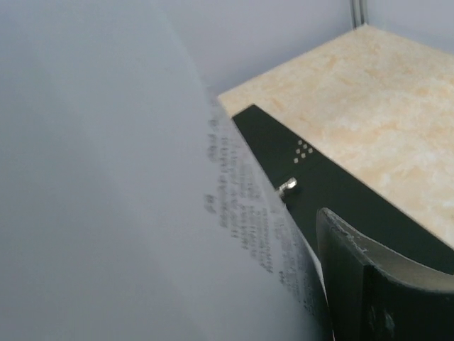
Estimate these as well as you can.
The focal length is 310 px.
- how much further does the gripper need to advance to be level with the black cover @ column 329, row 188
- It's 18.6 cm.
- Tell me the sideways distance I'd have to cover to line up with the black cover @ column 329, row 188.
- I'd say 9.5 cm to the right.
